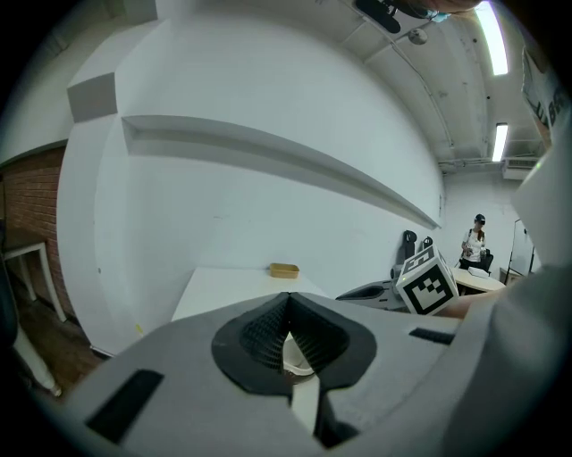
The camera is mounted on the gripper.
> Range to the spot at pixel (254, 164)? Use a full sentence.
The range from the camera to the spot at pixel (254, 164) is 73.0 centimeters.
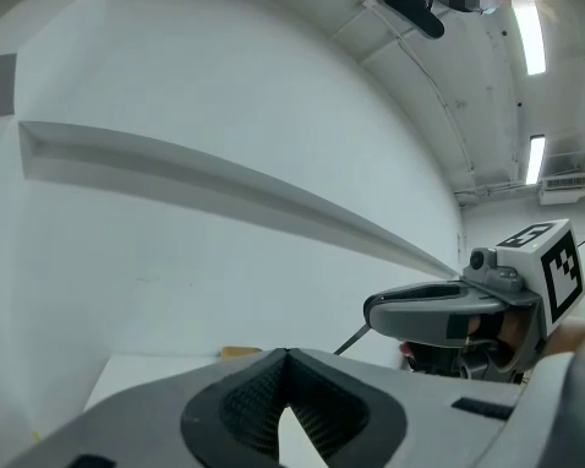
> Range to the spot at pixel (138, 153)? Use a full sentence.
The range from the camera to the spot at pixel (138, 153) is 55.5 centimeters.
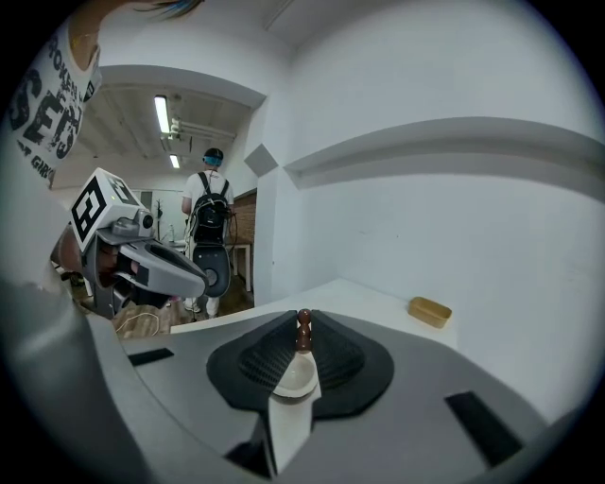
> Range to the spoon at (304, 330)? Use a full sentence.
The range from the camera to the spoon at (304, 330) is 10.0 centimeters.
